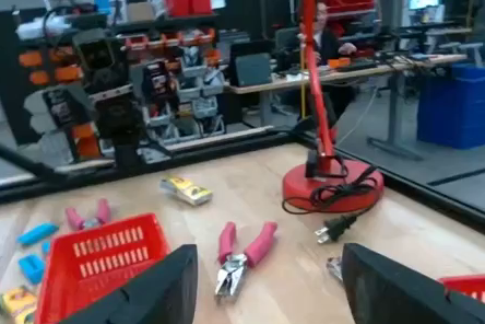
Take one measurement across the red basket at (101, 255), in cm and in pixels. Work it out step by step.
Physical size ≈ 12.8 cm
Edge pixels: (40, 289), (159, 225)
Apparent size = √((159 - 40)² + (289 - 225)²) = 135 px
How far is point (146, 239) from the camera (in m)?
0.386
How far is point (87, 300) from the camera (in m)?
0.343
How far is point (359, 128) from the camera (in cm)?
361.4
